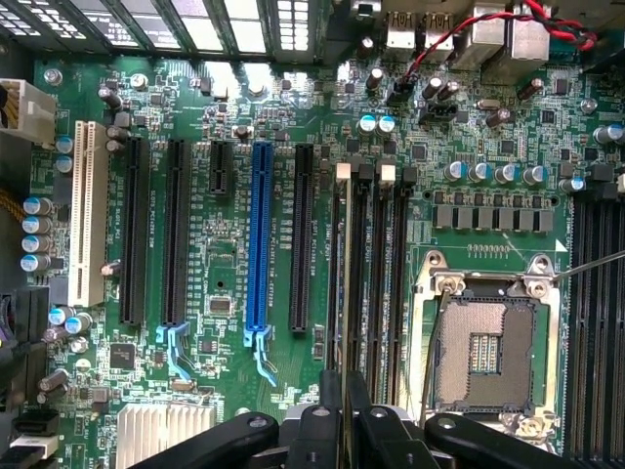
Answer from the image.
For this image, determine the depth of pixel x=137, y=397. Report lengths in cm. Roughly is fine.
Around 19 cm

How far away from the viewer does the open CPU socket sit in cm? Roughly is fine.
Around 19 cm

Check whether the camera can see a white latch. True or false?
True

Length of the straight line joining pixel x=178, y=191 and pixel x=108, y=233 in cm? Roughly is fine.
Around 4 cm

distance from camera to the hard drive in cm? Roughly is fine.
No hard drive in this image

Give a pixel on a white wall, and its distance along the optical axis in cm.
White wall not visible

